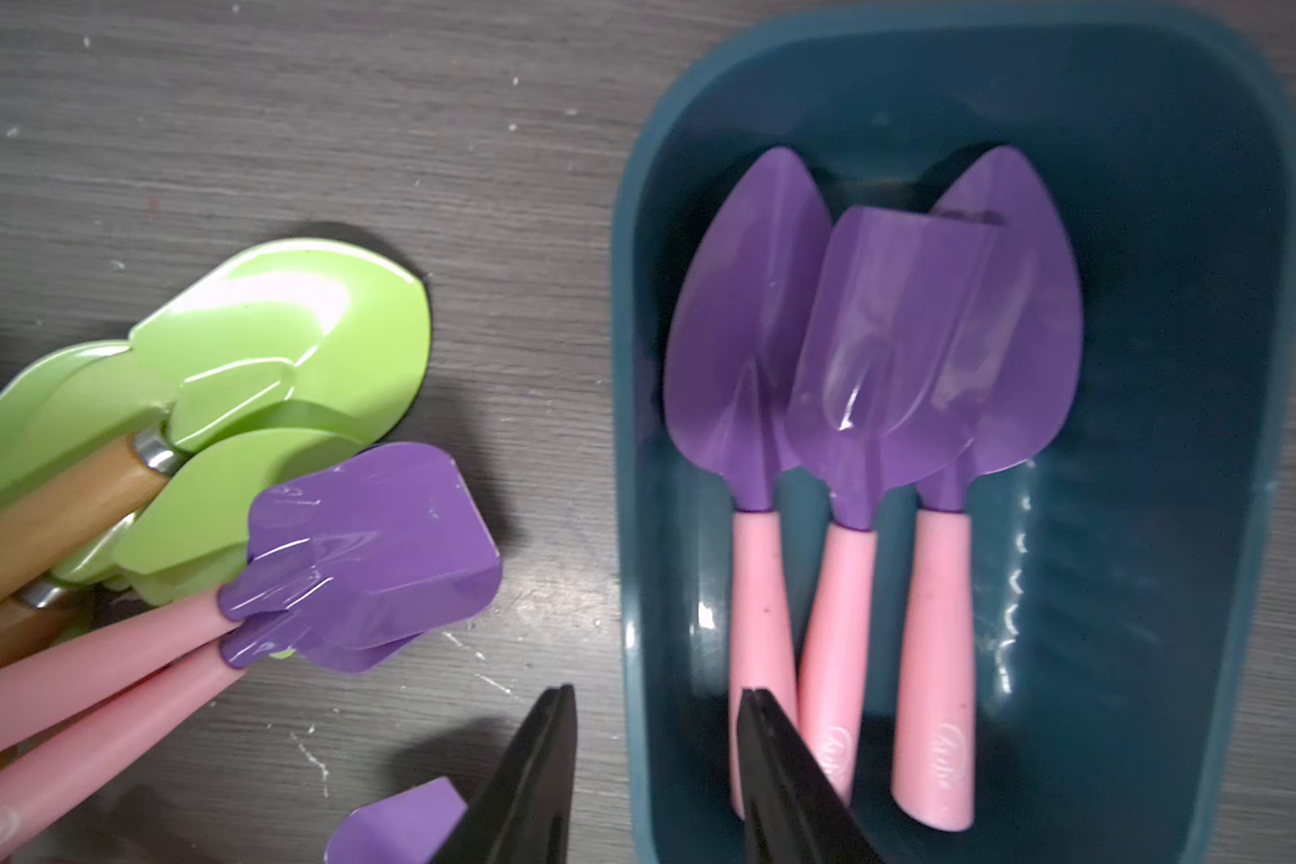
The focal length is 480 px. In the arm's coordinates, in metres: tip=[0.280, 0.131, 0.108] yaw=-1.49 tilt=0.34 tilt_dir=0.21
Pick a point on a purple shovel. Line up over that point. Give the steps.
Purple shovel: pixel (1015, 346)
Where the gripper would land: (680, 546)
Offset right in the picture ≈ 0.107 m
Offset up in the picture ≈ 0.071 m
Picture right, in the arm's axes = (cos(yaw), sin(yaw)) = (cos(-1.49), sin(-1.49)) = (0.081, -0.997)
Picture up, in the arm's axes = (-sin(yaw), cos(yaw)) = (0.997, 0.081)
Move = offset right × picture right + offset up × picture up = 0.107 × (0.081, -0.997) + 0.071 × (0.997, 0.081) = (0.079, -0.101) m
New position = tip + move = (0.280, 0.131) + (0.079, -0.101) = (0.359, 0.030) m
Length of the move = √(0.079² + (-0.101)²) = 0.128 m
Lined up to begin with (within 0.02 m)? 0.128 ≥ 0.02, so no
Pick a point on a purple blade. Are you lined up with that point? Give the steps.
Purple blade: pixel (741, 316)
Where the gripper would land: (680, 546)
Offset right in the picture ≈ 0.018 m
Offset up in the picture ≈ 0.078 m
Picture right, in the arm's axes = (cos(yaw), sin(yaw)) = (cos(-1.49), sin(-1.49)) = (0.081, -0.997)
Picture up, in the arm's axes = (-sin(yaw), cos(yaw)) = (0.997, 0.081)
Move = offset right × picture right + offset up × picture up = 0.018 × (0.081, -0.997) + 0.078 × (0.997, 0.081) = (0.079, -0.012) m
New position = tip + move = (0.280, 0.131) + (0.079, -0.012) = (0.359, 0.119) m
Length of the move = √(0.079² + (-0.012)²) = 0.080 m
Lined up (within 0.02 m)? 0.080 ≥ 0.02, so no
